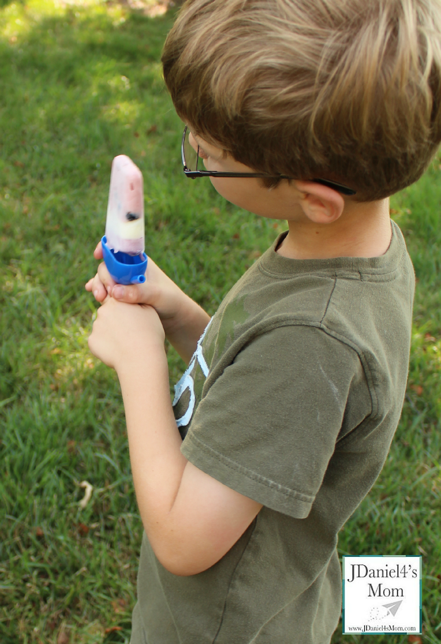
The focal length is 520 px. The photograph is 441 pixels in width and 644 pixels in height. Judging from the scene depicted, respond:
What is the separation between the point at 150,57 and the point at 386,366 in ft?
21.7

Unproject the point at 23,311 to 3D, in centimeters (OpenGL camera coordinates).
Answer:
(-116, 6, -306)

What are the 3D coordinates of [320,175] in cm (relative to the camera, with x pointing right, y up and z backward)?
(18, 26, -93)

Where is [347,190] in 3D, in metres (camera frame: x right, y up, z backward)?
(0.23, 0.24, -0.94)

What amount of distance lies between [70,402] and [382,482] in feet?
5.25

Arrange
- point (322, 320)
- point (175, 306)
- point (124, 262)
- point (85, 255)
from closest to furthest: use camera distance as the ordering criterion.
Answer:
point (322, 320)
point (124, 262)
point (175, 306)
point (85, 255)

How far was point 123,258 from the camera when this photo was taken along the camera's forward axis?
1310 mm

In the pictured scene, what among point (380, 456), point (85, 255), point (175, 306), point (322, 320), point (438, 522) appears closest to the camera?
point (322, 320)

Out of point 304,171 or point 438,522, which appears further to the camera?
point 438,522

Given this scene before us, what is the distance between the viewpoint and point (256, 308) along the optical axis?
1.08 metres

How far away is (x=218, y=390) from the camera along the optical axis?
3.04ft

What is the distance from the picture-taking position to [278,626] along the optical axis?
48.5 inches

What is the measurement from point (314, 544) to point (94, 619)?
1.34m

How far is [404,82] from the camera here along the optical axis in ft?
2.63

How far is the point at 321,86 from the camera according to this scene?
82cm

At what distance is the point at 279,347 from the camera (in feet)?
2.85

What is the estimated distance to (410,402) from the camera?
2.88 metres

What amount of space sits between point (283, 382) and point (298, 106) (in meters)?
0.45

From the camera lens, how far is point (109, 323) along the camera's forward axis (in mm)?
1320

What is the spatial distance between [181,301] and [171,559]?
0.75 metres

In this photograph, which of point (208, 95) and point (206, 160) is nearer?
point (208, 95)

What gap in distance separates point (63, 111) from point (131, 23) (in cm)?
349
